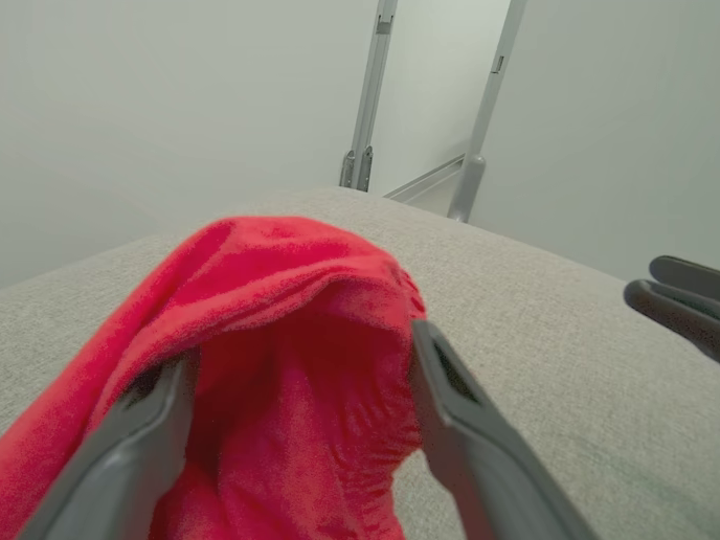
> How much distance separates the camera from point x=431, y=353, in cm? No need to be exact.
~10 centimetres
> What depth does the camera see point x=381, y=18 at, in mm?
~1060 millimetres
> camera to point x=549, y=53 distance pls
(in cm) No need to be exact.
~88 centimetres
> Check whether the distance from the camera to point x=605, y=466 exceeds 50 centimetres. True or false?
False
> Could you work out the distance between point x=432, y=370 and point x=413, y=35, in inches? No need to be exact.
~49 inches
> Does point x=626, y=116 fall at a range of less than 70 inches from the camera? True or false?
True
